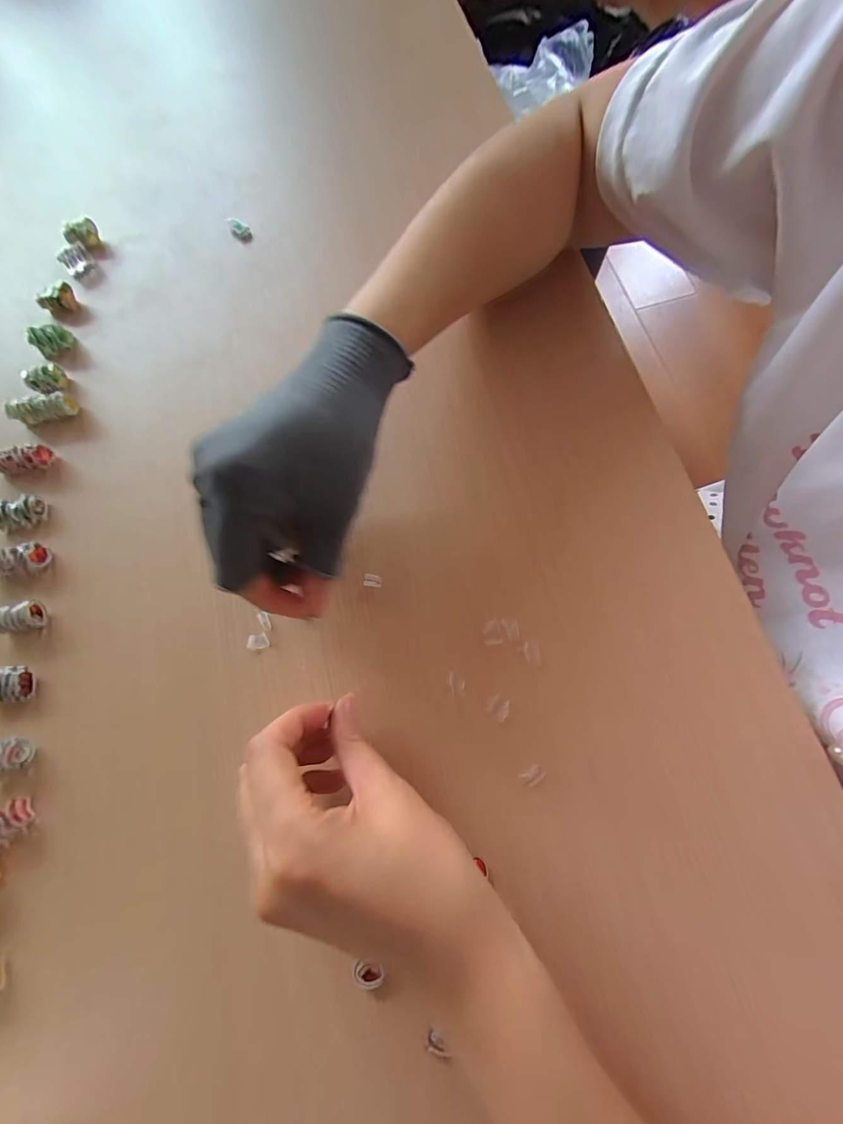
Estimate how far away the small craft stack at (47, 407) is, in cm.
28.2
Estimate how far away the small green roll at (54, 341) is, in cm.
29.9
